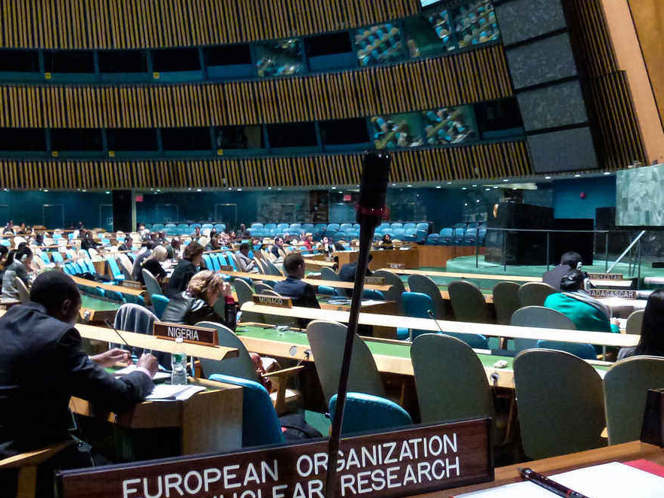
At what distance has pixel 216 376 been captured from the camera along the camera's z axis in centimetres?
292

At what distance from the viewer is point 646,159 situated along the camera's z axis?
1414cm

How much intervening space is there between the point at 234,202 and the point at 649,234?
1506 cm

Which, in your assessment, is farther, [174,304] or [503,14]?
[503,14]

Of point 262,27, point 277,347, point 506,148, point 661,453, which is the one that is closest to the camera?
point 661,453

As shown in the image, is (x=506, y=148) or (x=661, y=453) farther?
(x=506, y=148)

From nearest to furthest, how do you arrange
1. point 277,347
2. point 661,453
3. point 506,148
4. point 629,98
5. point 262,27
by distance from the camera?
point 661,453 → point 277,347 → point 629,98 → point 506,148 → point 262,27

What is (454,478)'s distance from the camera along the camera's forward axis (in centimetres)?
104

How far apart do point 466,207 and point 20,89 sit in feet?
47.0

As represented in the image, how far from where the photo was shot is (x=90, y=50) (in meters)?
21.6

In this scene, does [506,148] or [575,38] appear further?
[506,148]

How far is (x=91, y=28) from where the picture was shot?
21144mm

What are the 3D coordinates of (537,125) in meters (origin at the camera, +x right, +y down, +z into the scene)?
(4.64, -2.81, 15.70)

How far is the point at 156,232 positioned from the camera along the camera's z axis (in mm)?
18985

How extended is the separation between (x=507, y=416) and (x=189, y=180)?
19.1 meters

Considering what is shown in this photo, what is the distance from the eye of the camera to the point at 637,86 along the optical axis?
1419 cm

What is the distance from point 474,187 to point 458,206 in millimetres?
791

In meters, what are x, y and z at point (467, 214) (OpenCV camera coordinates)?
(4.03, -1.02, 20.60)

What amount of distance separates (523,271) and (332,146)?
10.3 m

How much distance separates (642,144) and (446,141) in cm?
547

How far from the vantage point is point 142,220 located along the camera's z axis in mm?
23561

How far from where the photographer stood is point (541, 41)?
49.3 feet

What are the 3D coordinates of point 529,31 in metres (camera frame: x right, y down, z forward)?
(4.29, -4.75, 15.09)
